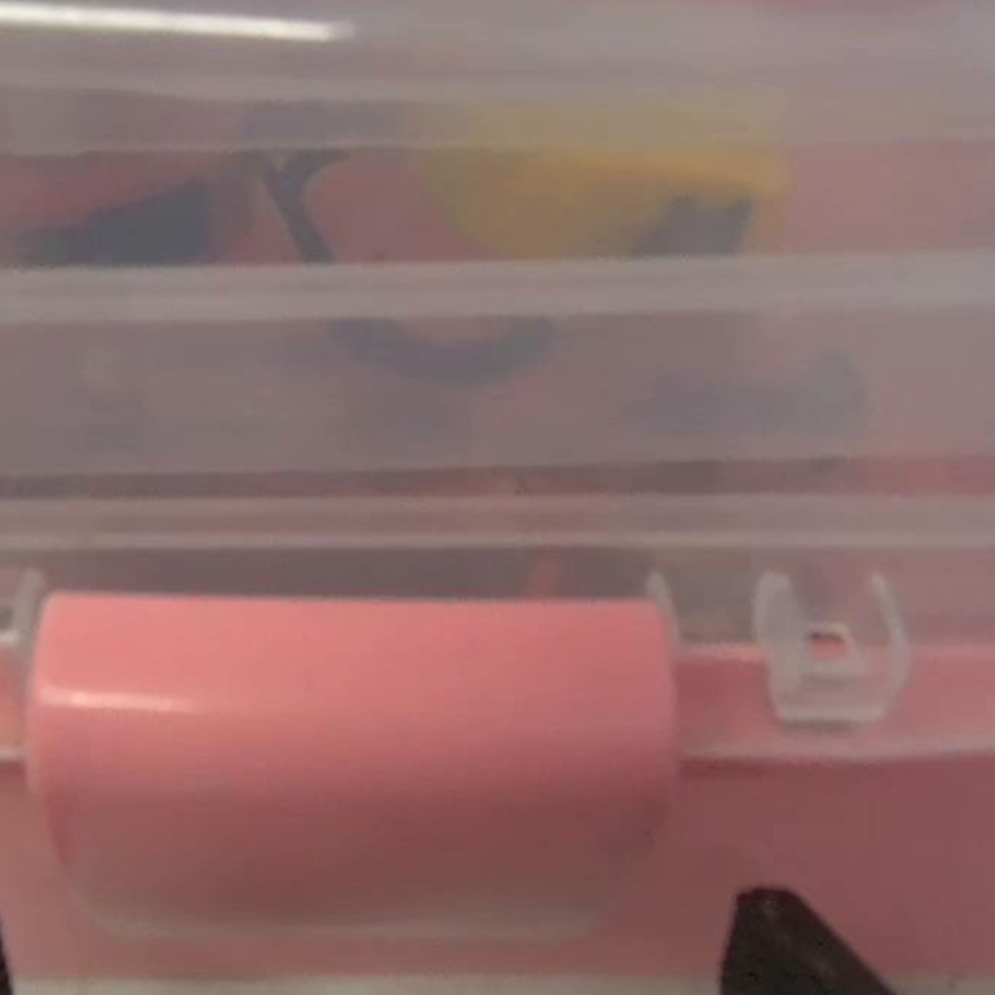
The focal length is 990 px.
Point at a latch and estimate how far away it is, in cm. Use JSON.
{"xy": [345, 748], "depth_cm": 8.0}
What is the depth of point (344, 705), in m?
0.080
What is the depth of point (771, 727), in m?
0.087
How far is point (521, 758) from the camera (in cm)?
8.0
